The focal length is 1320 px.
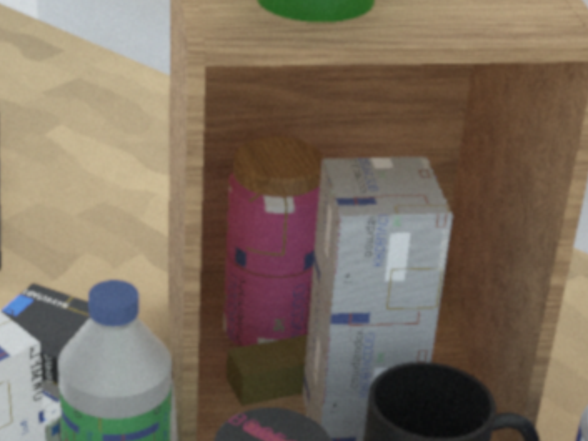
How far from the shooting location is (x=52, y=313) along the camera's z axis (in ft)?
3.249

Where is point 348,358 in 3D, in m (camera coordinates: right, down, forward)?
(0.035, 0.088, 0.850)

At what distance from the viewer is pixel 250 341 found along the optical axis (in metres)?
0.982

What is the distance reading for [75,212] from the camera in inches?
46.05

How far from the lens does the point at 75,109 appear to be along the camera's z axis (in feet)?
4.391

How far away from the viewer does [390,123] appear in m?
1.003

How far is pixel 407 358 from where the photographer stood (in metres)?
0.856

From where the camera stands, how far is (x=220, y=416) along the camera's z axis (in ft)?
3.046

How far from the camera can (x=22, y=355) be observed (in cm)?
70.6

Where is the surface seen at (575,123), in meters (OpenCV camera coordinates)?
(0.158, -0.054, 0.770)

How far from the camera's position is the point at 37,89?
1372 mm
